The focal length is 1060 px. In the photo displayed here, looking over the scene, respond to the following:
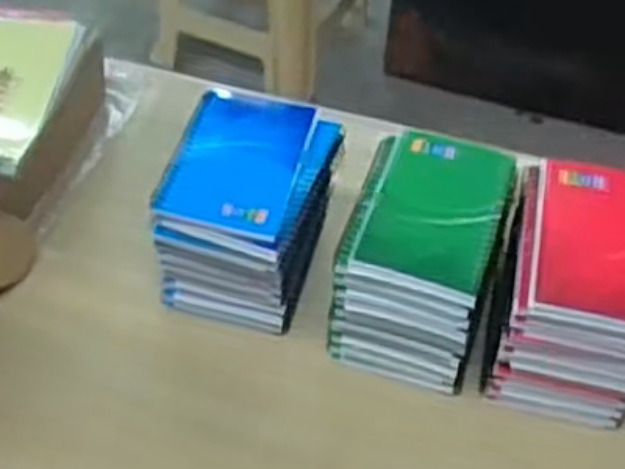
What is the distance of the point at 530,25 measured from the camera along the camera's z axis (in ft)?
8.30

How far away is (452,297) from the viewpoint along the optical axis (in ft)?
2.20

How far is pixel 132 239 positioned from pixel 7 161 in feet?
0.43

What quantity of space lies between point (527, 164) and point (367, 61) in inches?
85.90

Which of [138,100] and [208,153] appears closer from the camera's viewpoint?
[208,153]

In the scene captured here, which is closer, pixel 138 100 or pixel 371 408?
pixel 371 408

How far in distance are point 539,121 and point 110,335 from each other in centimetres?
208.6

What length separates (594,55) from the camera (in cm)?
254.0

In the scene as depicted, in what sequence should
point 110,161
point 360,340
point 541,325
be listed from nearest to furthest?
point 541,325
point 360,340
point 110,161

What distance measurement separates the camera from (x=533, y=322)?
663 millimetres

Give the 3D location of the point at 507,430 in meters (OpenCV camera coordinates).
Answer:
(0.131, 0.132, 0.712)

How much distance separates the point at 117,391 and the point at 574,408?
0.32 meters

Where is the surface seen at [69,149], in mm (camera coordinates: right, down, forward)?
(-211, -74, 923)

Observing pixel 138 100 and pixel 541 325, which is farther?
pixel 138 100

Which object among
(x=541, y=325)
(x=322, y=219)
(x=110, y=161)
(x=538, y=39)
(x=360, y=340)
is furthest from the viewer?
(x=538, y=39)

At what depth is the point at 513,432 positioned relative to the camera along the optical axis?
712 mm

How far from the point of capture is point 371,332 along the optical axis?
2.365ft

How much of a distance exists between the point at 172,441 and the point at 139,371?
2.54 inches

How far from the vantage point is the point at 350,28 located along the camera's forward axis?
9.240 feet

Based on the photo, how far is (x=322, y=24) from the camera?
9.071 ft

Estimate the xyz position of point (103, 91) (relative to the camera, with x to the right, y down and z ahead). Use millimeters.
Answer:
(-187, -127, 955)

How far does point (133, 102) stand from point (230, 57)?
1725 millimetres

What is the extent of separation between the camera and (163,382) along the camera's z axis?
29.46 inches
